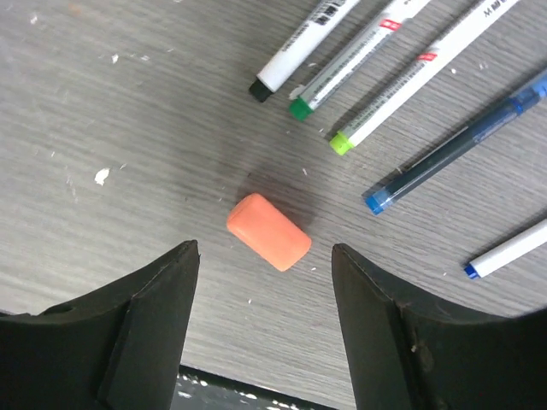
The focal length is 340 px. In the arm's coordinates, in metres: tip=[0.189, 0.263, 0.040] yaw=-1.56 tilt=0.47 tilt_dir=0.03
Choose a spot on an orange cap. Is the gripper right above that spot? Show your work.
Orange cap: at (257, 222)
Going straight down, the gripper lands at: (264, 232)
Offset right in the image ≈ -0.003 m
Offset up in the image ≈ 0.005 m
Image right, in the arm's axes = (cos(yaw), sin(yaw)) = (cos(-1.56), sin(-1.56)) = (0.011, -1.000)
Image up, in the arm's axes = (-sin(yaw), cos(yaw)) = (1.000, 0.011)
Move = offset right × image right + offset up × image up = -0.003 × (0.011, -1.000) + 0.005 × (1.000, 0.011) = (0.005, 0.003) m
New position = tip + move = (0.189, 0.263) + (0.005, 0.003) = (0.194, 0.266) m
Length of the move = √(0.005² + 0.003²) = 0.006 m
Lined up (within 0.02 m)? 0.006 < 0.02, so yes
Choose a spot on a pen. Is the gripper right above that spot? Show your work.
Pen: at (483, 14)
Going straight down, the gripper lands at: (264, 232)
Offset right in the image ≈ 0.087 m
Offset up in the image ≈ 0.094 m
Image right, in the arm's axes = (cos(yaw), sin(yaw)) = (cos(-1.56), sin(-1.56)) = (0.011, -1.000)
Image up, in the arm's axes = (-sin(yaw), cos(yaw)) = (1.000, 0.011)
Move = offset right × image right + offset up × image up = 0.087 × (0.011, -1.000) + 0.094 × (1.000, 0.011) = (0.095, -0.086) m
New position = tip + move = (0.189, 0.263) + (0.095, -0.086) = (0.284, 0.177) m
Length of the move = √(0.095² + (-0.086)²) = 0.128 m
Lined up (within 0.02 m)? 0.128 ≥ 0.02, so no
